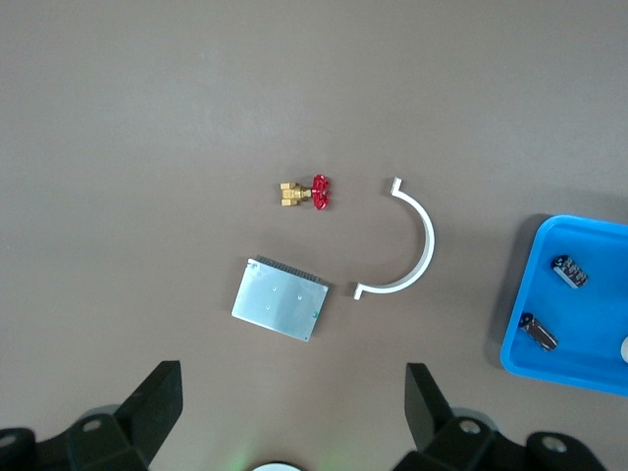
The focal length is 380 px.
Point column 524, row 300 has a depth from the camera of 57.8 centimetres.
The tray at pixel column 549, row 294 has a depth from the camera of 60.4 centimetres.
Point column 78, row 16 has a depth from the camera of 56.5 centimetres.
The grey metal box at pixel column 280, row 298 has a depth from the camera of 59.2 centimetres.
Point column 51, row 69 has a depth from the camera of 58.1 centimetres.
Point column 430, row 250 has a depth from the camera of 58.1 centimetres.
